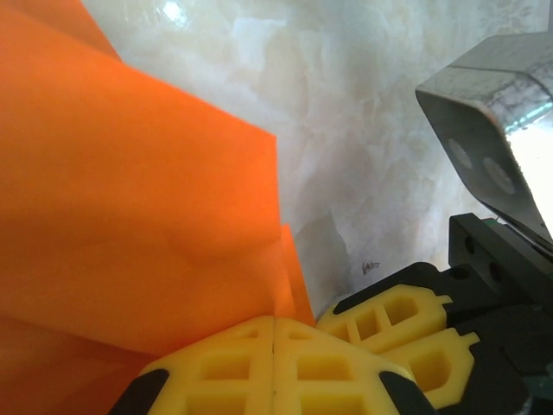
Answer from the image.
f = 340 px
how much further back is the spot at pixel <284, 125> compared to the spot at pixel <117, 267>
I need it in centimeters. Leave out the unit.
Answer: 3.3
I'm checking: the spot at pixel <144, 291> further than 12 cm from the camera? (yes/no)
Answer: no
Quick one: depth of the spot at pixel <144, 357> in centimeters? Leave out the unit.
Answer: 7.8
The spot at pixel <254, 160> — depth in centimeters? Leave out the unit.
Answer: 9.5
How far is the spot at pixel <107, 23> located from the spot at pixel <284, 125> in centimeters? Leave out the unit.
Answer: 5.4
